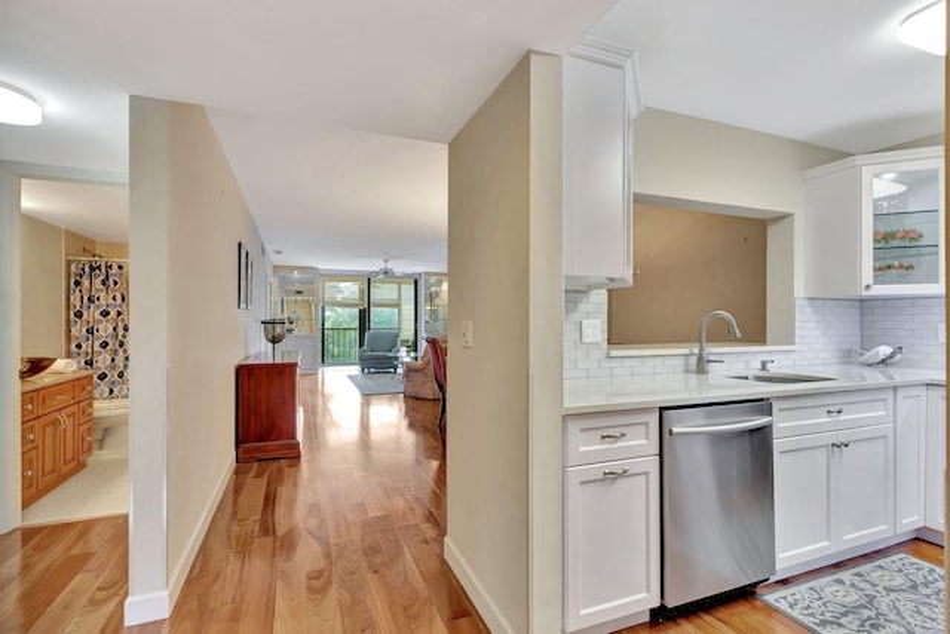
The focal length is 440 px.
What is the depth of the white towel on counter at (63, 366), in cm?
334.8
